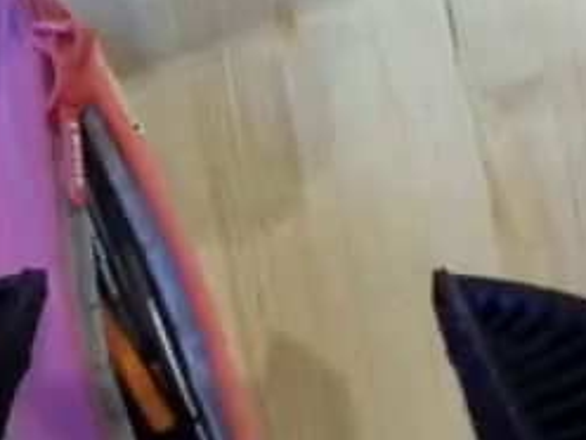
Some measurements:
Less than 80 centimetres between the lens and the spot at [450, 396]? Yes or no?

yes

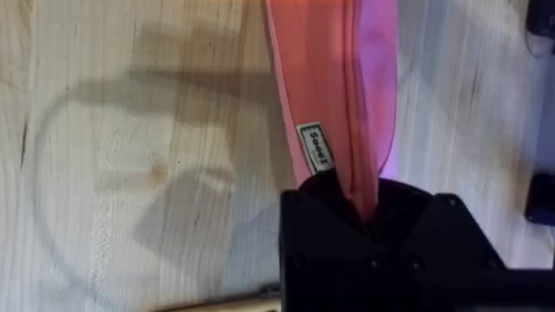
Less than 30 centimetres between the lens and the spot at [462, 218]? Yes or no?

yes

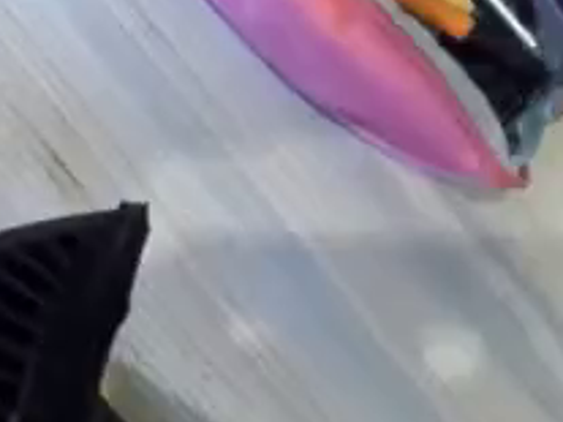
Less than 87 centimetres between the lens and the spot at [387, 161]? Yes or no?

yes

